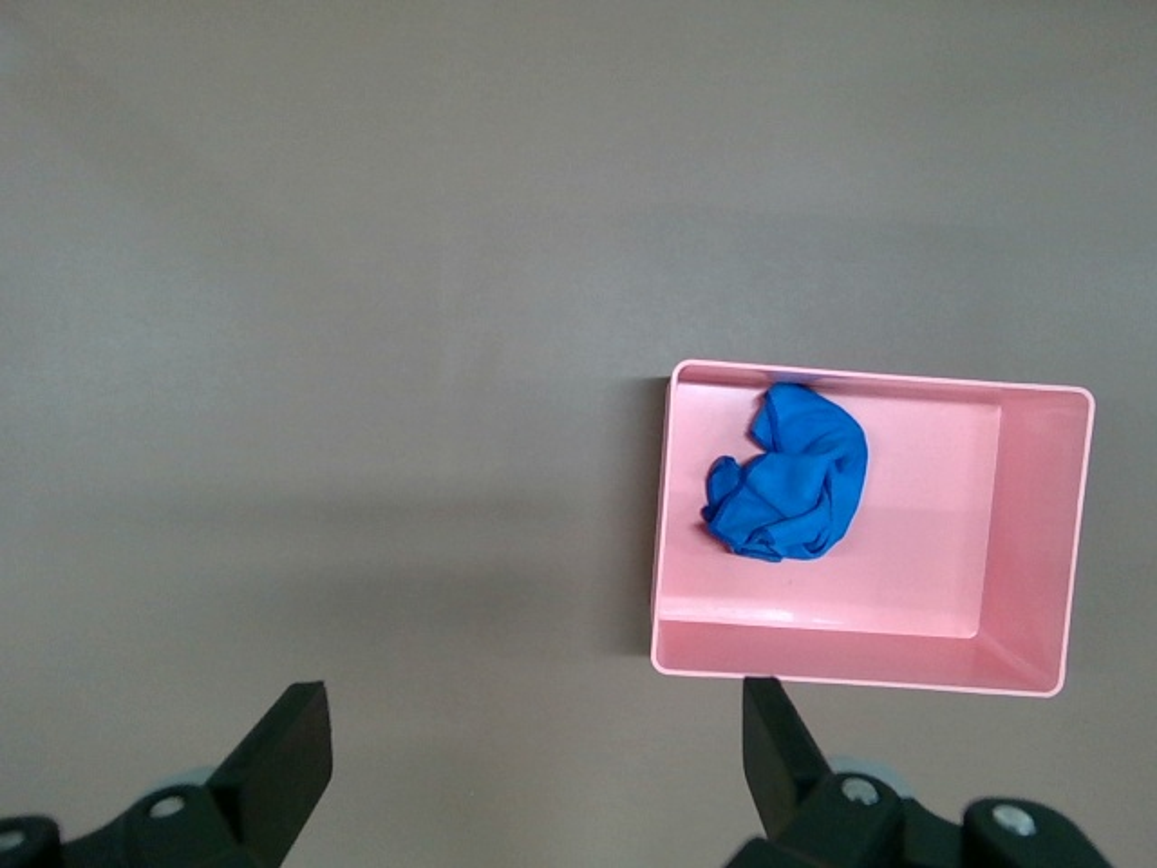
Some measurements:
Length of the blue cloth at pixel [789, 472] (longest side)? (Unit: inches)
6.1 inches
How much distance separates the camera from the pink bin at pixel [1040, 545]? (Unit: inches)
22.6 inches
Quick one: is the blue cloth at pixel [789, 472] under 7 inches wide? Answer yes or no.
yes
